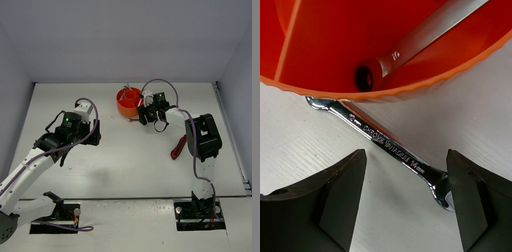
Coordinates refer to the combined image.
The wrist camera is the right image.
depth to the glossy round orange tub at (328, 46): 87 millimeters.
the slim chrome wrench at (388, 144) camera distance: 153 millimeters.
the glossy round orange tub at (328, 46) side relative to gripper (left/right): Left.
